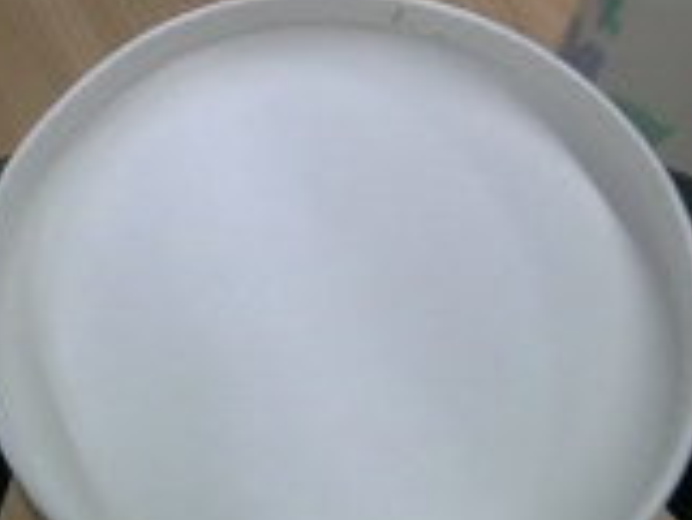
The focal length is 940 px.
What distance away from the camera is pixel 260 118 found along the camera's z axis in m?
0.086

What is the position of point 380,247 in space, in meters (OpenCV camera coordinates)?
(0.003, -0.001, 0.080)

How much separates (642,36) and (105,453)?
111mm

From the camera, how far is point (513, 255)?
81 mm

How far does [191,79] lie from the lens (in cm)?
8.7

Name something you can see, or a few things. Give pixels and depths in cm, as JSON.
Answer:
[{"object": "white paper cup", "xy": [337, 345], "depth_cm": 7.6}]

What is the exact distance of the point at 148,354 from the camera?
0.244ft

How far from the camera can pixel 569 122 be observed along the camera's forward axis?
86 mm

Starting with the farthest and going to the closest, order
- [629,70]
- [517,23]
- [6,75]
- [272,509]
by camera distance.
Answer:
1. [517,23]
2. [6,75]
3. [629,70]
4. [272,509]

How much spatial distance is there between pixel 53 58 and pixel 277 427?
0.298 meters

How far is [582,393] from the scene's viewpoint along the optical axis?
0.075 m

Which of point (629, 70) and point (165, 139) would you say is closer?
point (165, 139)

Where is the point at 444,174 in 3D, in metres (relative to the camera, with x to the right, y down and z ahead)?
(0.009, -0.008, 0.085)

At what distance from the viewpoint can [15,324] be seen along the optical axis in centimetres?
7.4

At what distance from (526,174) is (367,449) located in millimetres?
29

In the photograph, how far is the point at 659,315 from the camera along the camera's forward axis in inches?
3.05

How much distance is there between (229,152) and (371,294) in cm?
1.9
